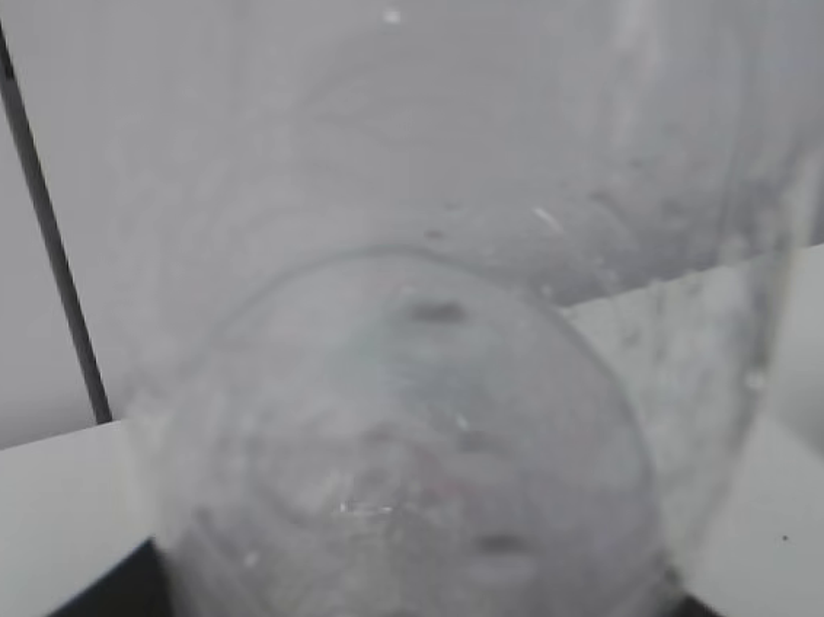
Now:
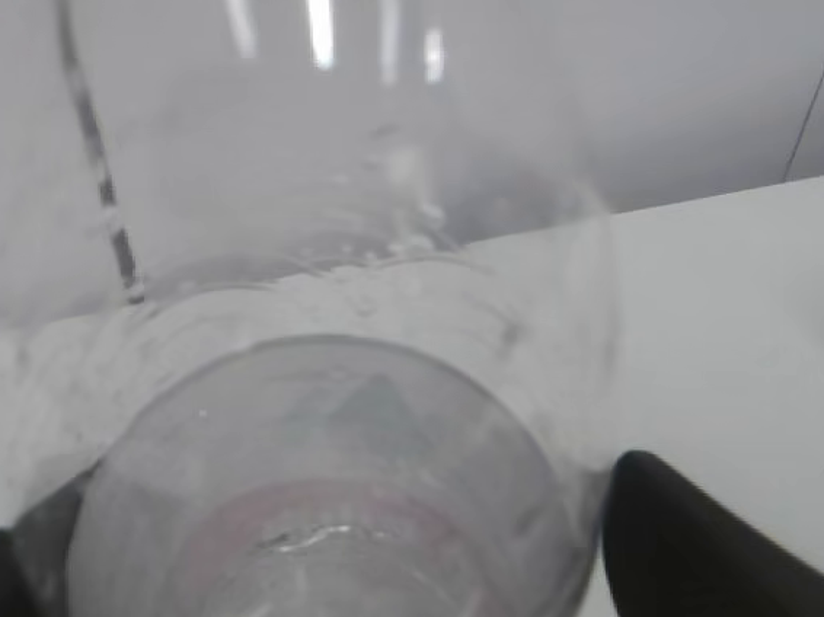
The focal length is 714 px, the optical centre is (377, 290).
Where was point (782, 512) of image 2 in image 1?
[749, 579]
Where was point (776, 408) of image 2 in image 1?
[734, 479]
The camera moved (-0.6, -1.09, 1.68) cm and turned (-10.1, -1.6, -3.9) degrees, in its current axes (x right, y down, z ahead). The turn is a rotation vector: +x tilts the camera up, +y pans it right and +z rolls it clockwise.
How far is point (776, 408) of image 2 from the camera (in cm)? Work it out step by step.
Same point in image 1: (734, 479)
Lens distortion: small
Without the rotation = (734, 479) rotated by (10.1, 1.6, 3.9) degrees = (738, 375)
Parallax in x = 738 - 776 = -38 px
Pixels from centre = 738 - 377 = 361 px
Depth = (focal length * move right - pixels from centre * move ahead) / parallax = (714 * (-0.6) - 361 * 1.68) / (-38) = (-428.4 - 606.48) / (-38) = -1034.88 / (-38) = 27.2 cm
